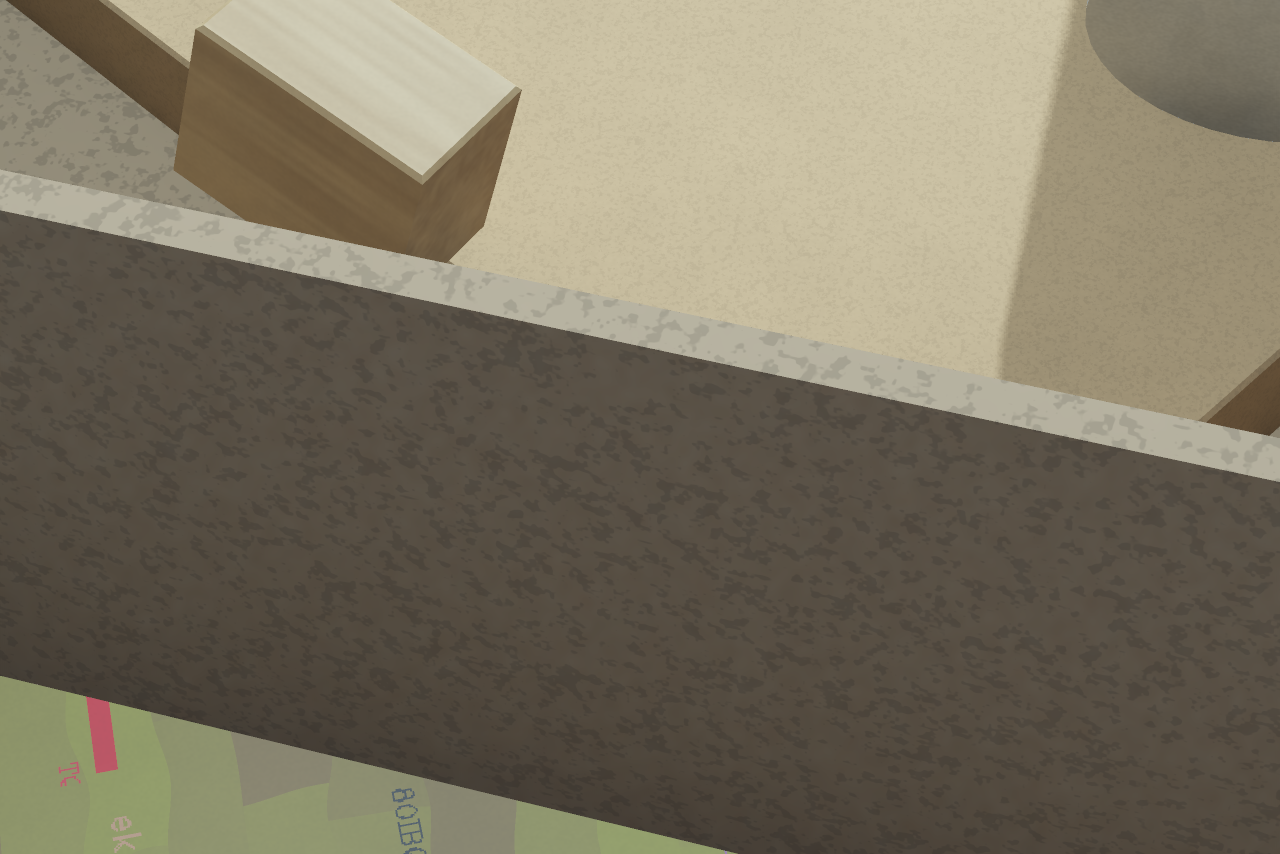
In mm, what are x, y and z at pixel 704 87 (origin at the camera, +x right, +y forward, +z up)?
(11, 595, 60)

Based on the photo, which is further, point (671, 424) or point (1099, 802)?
point (1099, 802)

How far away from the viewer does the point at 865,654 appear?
1.563ft

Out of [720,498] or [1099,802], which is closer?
[720,498]

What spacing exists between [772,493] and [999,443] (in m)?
0.036

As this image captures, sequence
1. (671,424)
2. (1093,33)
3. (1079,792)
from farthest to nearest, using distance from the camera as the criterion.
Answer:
(1093,33), (1079,792), (671,424)

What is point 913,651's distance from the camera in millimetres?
472

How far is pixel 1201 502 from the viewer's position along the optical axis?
0.429m

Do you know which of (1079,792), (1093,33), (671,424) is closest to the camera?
(671,424)

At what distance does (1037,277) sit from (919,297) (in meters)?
0.020

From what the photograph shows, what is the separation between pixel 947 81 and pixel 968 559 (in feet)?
0.534

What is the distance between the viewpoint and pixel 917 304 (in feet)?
1.845

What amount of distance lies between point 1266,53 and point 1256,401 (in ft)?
0.190

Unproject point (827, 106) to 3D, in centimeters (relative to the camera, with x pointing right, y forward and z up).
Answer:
(3.3, 59.1, 5.6)

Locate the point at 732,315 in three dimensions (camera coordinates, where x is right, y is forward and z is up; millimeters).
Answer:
(15, 562, 19)

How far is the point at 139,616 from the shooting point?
0.526 meters

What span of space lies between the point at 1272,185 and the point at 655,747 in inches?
6.04

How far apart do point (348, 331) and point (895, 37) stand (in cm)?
18.0

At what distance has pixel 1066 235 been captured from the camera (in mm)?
571

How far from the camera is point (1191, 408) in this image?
54.7 cm

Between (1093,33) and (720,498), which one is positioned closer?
(720,498)

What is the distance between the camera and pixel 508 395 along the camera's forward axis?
0.454 meters

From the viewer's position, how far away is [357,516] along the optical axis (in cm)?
48.7
